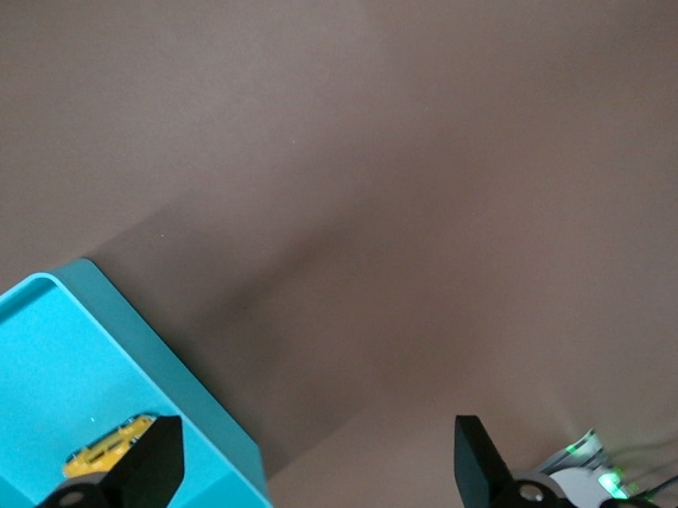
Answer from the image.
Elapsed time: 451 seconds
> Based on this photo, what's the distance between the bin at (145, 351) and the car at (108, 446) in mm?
approx. 139 mm
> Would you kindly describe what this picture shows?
A wrist or gripper camera view shows two black gripper fingers over a brown surface, with a bright blue bin holding a small yellow toy vehicle at the lower left and part of a device with green lights at the lower right.
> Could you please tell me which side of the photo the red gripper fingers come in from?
The fingers are black, at the bottom.
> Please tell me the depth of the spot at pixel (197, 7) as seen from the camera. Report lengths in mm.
approx. 433 mm
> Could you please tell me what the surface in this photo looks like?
It is a plain, smooth, brownish surface with soft shadows across it.
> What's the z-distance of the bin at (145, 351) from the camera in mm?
approx. 433 mm
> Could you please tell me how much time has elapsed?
451 seconds
